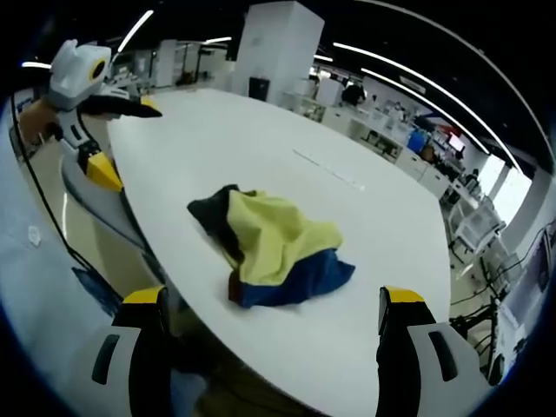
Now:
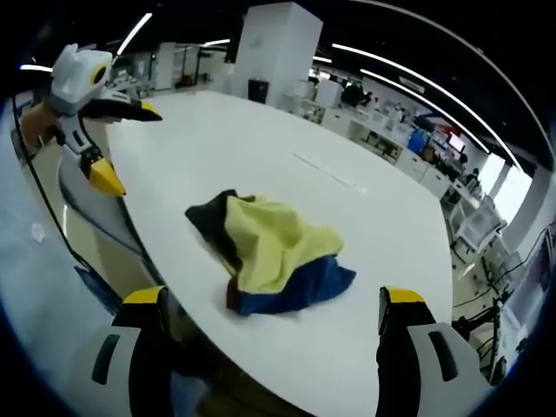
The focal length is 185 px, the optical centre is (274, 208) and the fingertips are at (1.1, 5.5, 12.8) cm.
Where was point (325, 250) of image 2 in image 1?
[325, 245]
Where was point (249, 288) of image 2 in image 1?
[251, 280]
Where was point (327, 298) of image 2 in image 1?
[327, 291]
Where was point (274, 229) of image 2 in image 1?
[276, 223]
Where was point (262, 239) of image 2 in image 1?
[264, 232]
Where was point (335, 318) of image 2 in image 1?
[335, 311]
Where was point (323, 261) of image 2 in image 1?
[323, 256]
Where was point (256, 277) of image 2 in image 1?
[258, 269]
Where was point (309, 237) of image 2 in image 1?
[309, 232]
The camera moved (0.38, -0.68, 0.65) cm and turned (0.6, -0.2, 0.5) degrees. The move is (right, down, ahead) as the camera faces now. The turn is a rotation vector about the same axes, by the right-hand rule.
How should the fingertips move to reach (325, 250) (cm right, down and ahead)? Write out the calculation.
Same point in image 1: (325, 245)
Lens distortion: small
With the camera's turn undone = (325, 245) rotated by (-0.6, 0.2, -0.5) degrees = (326, 247)
Disparity in y = 247 - 250 = -3 px, too small to triangulate
Estimated depth ≈ 30.8 cm
Right of the camera ≈ 8.9 cm
Down from the camera ≈ 7.3 cm
From the fingertips = (right, down, depth) - fingertips = (8.9, 7.3, 30.8) - (1.1, 5.5, 12.8) = (7.8, 1.8, 18.0) cm
Would closing now pinch that exact spot? no
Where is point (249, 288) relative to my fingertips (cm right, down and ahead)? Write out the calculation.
Same point in image 1: (251, 280)
Lens distortion: small
With the camera's turn undone = (251, 280) rotated by (-0.6, 0.2, -0.5) degrees = (252, 282)
Disparity in y = 282 - 288 = -6 px, too small to triangulate
Estimated depth ≈ 22.3 cm
Right of the camera ≈ -3.2 cm
Down from the camera ≈ 10.4 cm
From the fingertips = (right, down, depth) - fingertips = (-3.2, 10.4, 22.3) - (1.1, 5.5, 12.8) = (-4.3, 4.9, 9.5) cm
Would closing now pinch that exact spot? no
